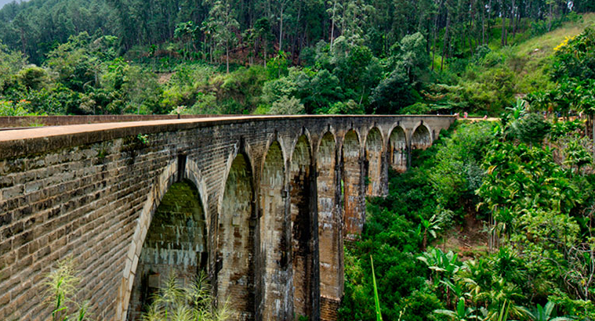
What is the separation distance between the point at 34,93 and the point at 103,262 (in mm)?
31299

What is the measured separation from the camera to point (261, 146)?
9.67 metres

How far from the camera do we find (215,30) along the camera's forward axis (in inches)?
1666

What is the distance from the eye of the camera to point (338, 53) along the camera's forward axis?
35.8 meters

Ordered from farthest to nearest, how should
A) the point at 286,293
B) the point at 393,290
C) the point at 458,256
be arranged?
the point at 458,256
the point at 393,290
the point at 286,293

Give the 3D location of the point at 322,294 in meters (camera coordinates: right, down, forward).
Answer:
(0.84, 5.00, 15.98)

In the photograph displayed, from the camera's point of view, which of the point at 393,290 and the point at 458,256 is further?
the point at 458,256

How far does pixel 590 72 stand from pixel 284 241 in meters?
27.3

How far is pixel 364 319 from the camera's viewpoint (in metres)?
15.6

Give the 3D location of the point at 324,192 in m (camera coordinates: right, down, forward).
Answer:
(0.96, 1.23, 16.24)

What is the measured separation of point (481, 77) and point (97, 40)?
43.7 metres

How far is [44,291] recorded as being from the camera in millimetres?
3374

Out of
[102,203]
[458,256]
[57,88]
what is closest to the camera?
[102,203]

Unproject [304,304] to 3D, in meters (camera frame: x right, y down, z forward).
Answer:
(0.16, 4.79, 14.15)

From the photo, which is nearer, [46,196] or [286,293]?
[46,196]

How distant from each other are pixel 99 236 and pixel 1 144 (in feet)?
5.54

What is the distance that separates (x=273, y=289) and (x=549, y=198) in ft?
36.1

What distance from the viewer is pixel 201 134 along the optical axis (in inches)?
260

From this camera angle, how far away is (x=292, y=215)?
1348 centimetres

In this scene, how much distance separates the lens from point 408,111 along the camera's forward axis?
32.0 m

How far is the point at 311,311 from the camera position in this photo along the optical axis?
14162 millimetres

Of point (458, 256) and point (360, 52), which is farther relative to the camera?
point (360, 52)

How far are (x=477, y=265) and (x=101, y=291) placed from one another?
13720mm
